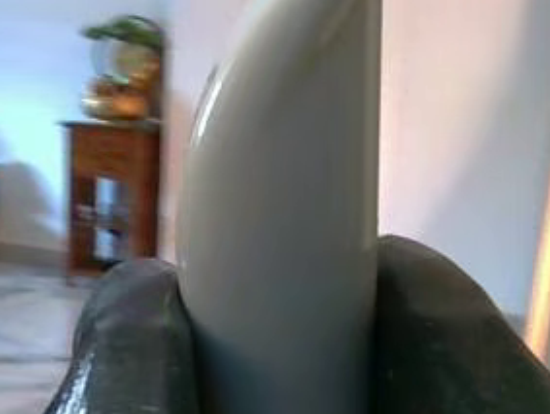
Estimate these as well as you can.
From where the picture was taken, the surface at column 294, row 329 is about 7.8 cm away.
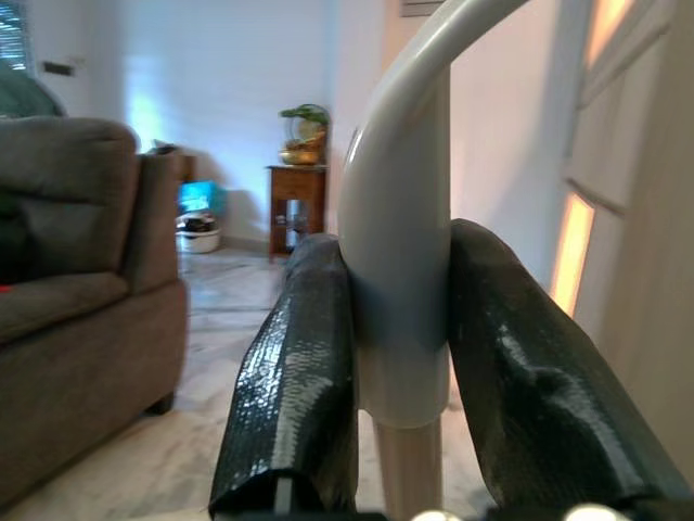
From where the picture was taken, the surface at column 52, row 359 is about 101.3 cm away.
